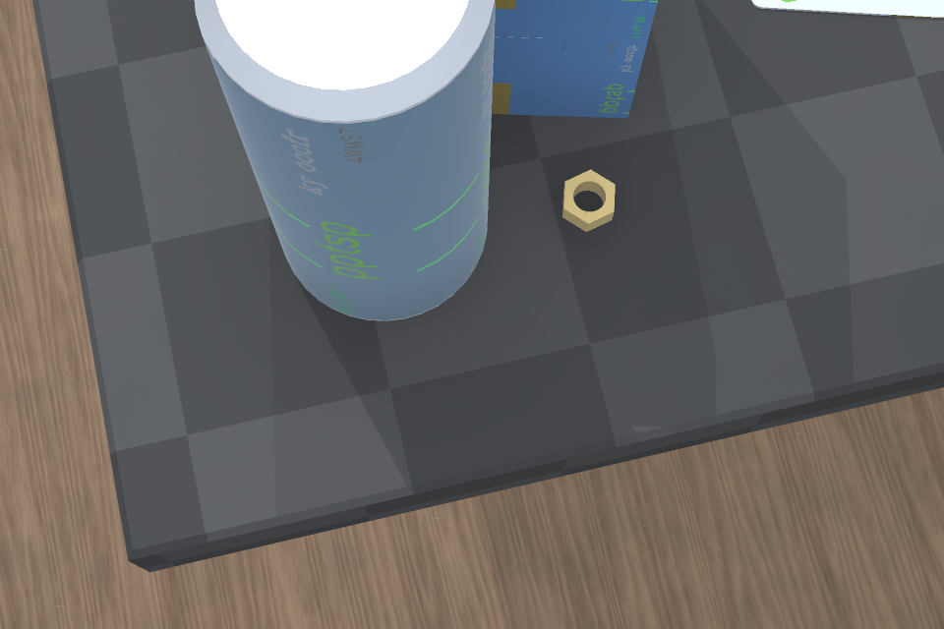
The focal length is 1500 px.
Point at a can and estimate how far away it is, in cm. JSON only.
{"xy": [365, 139], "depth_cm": 26.3}
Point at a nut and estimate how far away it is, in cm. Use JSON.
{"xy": [594, 186], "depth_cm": 38.6}
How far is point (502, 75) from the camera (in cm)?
37.2
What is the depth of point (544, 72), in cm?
37.0
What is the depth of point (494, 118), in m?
0.396
